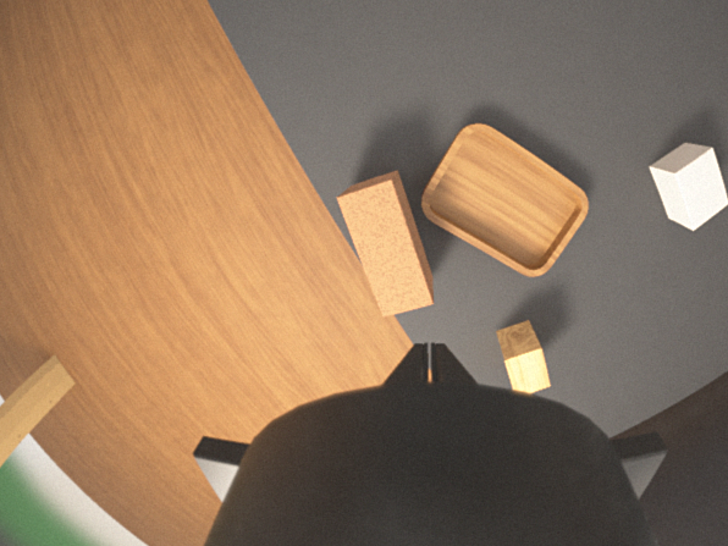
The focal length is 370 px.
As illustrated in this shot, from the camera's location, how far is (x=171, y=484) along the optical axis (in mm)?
1941

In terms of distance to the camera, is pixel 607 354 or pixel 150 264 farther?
pixel 150 264

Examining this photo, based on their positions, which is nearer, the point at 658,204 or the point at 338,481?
the point at 338,481

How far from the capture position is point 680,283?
0.32m

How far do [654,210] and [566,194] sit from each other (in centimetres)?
11.1

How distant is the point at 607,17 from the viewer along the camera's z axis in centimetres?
23.2

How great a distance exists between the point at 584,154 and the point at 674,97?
0.431 ft

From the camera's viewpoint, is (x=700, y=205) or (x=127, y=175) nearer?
(x=700, y=205)

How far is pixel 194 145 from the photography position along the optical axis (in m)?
1.05

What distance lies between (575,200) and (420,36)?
0.706 feet

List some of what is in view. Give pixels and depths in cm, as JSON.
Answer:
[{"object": "block", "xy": [523, 357], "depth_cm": 32.4}, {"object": "box", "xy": [389, 243], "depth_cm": 29.9}, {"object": "tray", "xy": [503, 200], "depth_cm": 32.2}]

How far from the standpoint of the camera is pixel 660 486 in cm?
36.4

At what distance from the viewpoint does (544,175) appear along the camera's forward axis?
0.30 metres

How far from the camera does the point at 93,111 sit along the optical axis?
3.449 ft

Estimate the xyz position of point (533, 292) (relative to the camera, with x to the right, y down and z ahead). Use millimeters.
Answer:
(177, 21, 355)

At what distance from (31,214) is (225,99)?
4.310 feet

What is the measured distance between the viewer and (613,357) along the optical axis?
0.37 meters

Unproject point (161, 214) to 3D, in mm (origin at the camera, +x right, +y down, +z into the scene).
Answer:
(-724, -205, 1161)
